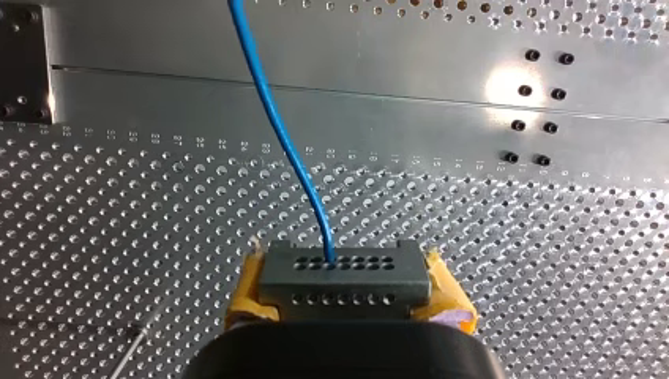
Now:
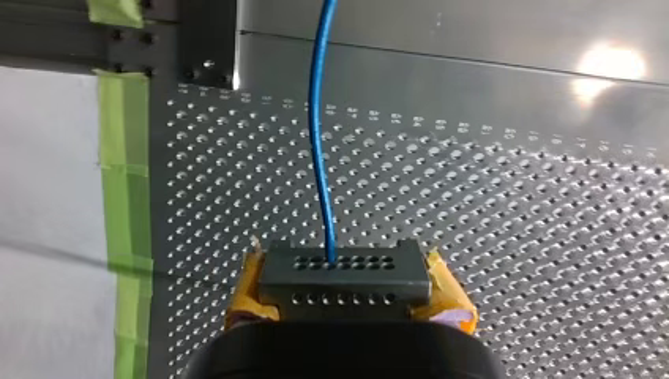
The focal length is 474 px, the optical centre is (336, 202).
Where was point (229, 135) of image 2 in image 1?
[54, 169]
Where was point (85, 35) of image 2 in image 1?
out of view
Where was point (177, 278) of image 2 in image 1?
[18, 322]
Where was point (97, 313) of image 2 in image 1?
out of view
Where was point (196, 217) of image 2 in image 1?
[30, 256]
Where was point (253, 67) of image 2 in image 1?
[71, 101]
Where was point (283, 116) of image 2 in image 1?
[108, 147]
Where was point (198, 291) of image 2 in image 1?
[43, 334]
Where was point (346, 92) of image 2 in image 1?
[169, 121]
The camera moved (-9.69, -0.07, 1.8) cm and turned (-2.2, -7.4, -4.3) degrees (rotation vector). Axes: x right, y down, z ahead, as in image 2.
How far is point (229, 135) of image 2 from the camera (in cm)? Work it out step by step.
Match in image 1: (54, 169)
Lens distortion: small
With the camera's turn undone = (54, 169) rotated by (2.2, 7.4, 4.3) degrees = (134, 136)
Disparity in x = 134 - 229 = -95 px
Pixels from centre = 134 - 336 = -202 px
Depth = (focal length × move right - pixels from centre × move ahead) / disparity = (474 × (-9.69) - (-202) × 1.8) / (-95) = (-4593.06 - (-363.6)) / (-95) = -4229.46 / (-95) = 44.5 cm
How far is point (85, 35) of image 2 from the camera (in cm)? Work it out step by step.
Match in image 1: out of view, so can't triangulate
Depth by eye ≈ 44.5 cm
